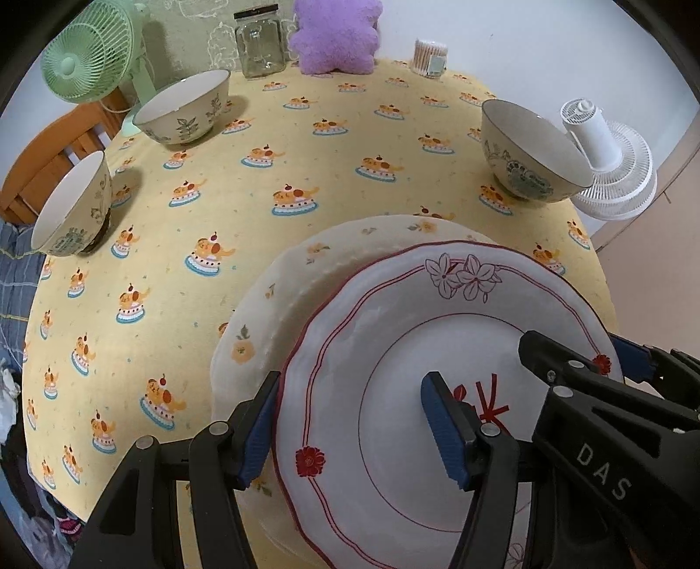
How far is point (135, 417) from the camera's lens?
139 mm

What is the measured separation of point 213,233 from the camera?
191mm

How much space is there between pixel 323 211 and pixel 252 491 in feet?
0.630

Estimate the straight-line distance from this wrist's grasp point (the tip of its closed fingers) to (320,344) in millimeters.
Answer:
30

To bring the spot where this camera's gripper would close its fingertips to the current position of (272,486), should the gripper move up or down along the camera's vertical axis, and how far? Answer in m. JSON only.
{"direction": "down", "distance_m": 0.046}

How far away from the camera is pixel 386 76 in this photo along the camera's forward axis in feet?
1.007

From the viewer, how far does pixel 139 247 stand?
18.7cm

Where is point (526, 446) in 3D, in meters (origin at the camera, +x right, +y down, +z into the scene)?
(0.059, 0.048, 0.068)

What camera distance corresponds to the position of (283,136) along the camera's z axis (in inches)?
9.32

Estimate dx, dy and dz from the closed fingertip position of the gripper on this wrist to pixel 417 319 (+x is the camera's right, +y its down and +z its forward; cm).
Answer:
(3.3, -2.8, 0.3)

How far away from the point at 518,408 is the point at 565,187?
17.4 centimetres

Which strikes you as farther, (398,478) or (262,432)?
(398,478)

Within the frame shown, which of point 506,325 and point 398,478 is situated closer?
point 398,478

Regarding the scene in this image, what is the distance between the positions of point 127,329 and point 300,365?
170 mm

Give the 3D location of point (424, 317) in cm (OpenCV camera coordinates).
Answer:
(3.7, 0.6, 13.4)

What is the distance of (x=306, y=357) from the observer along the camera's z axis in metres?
0.108

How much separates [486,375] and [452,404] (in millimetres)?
49

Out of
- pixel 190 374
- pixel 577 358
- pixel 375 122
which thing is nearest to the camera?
pixel 577 358

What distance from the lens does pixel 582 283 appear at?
190mm

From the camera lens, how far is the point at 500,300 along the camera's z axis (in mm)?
132

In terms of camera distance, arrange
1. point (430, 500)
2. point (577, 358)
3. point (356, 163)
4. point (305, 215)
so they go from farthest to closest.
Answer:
point (356, 163), point (305, 215), point (430, 500), point (577, 358)

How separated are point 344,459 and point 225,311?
0.406 ft

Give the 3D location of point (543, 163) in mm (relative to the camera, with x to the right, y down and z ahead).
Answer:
(205, -153, 204)

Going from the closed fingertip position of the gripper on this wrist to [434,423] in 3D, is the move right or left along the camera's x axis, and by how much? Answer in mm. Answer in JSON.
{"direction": "right", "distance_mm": 34}

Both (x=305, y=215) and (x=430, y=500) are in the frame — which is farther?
(x=305, y=215)

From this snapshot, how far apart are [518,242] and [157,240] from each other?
1.051 feet

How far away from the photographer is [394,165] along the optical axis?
223mm
